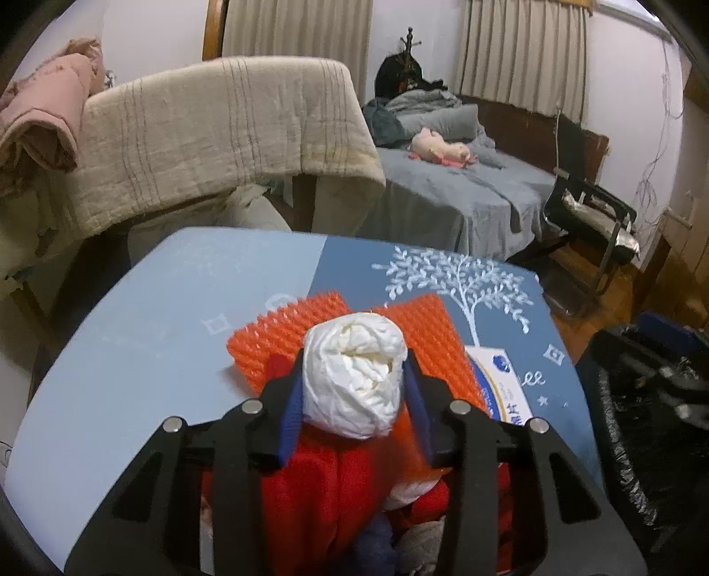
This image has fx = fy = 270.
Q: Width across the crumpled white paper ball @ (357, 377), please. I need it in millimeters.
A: ~40 mm
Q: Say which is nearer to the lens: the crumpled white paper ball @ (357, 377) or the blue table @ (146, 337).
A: The crumpled white paper ball
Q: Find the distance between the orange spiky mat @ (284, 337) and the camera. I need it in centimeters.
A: ~18.6 cm
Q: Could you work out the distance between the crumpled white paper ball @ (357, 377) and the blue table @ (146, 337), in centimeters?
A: ~23.8 cm
